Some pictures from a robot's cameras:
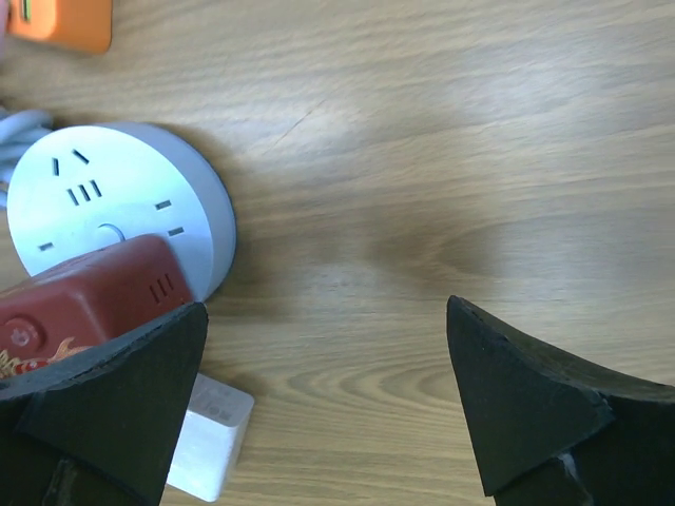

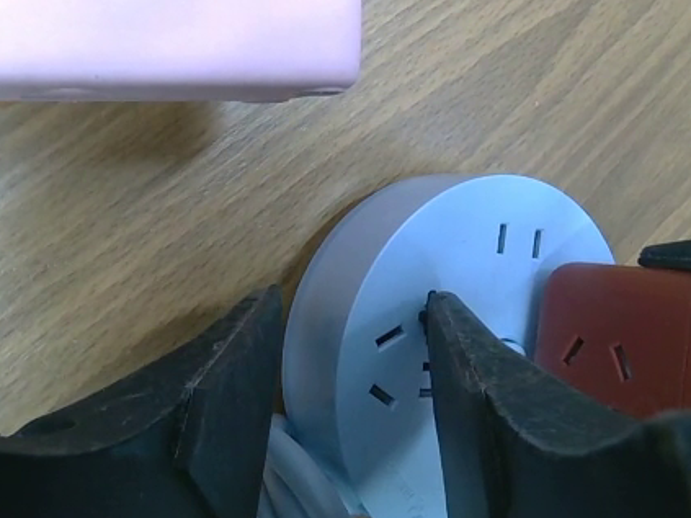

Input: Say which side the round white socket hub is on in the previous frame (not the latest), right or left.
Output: left
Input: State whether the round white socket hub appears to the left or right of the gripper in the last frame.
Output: right
